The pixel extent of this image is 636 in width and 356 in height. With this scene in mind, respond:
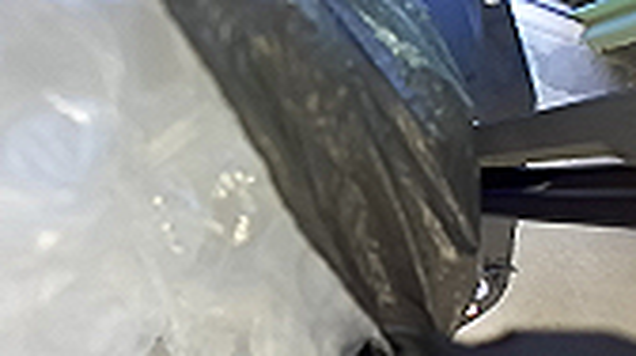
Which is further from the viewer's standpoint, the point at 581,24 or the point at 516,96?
the point at 581,24

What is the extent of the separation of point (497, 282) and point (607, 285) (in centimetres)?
95.2

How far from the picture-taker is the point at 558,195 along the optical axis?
8.49 inches

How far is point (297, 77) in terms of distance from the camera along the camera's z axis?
3.61 inches

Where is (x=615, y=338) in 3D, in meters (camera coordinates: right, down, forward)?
(0.060, 0.032, 0.069)

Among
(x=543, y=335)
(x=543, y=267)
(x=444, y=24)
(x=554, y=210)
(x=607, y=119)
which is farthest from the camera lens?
(x=543, y=267)

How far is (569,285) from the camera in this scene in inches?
42.24

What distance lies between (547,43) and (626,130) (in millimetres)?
1108

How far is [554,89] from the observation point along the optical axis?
105.8 cm

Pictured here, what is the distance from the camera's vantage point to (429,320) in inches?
4.51

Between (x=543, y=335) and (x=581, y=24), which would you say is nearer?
(x=543, y=335)

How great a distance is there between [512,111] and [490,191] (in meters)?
0.412

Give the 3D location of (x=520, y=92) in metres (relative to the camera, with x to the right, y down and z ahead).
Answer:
(0.348, -0.147, 0.589)

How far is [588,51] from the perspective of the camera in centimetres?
111.3

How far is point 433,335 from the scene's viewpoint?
108 millimetres

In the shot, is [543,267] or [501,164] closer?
[501,164]

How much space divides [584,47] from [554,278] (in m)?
0.746

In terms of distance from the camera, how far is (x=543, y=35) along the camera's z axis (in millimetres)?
1041

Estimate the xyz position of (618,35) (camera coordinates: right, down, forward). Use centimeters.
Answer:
(91.9, -43.6, 104.6)

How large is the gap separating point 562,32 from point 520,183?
1140 mm

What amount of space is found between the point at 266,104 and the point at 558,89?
126.0cm

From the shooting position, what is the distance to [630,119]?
164 mm

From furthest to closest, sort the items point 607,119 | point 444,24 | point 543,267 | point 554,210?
point 543,267 → point 444,24 → point 554,210 → point 607,119
